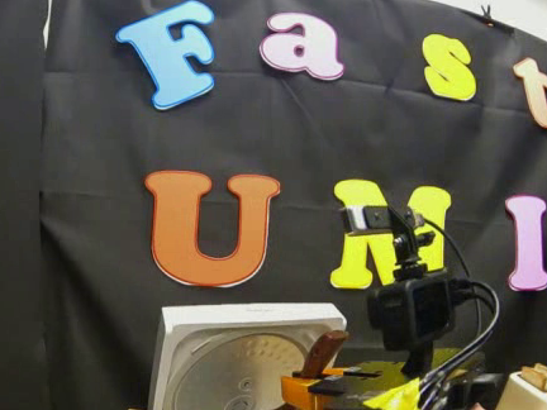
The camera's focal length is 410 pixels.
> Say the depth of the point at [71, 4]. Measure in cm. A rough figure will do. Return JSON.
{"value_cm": 92}
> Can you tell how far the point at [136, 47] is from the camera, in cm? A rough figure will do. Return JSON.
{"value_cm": 94}
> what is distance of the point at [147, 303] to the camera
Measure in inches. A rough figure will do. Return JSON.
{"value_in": 35}
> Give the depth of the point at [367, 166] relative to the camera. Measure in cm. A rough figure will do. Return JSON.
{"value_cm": 100}
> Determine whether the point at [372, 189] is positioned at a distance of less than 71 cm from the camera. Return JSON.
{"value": false}
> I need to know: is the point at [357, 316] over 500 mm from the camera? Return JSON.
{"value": true}
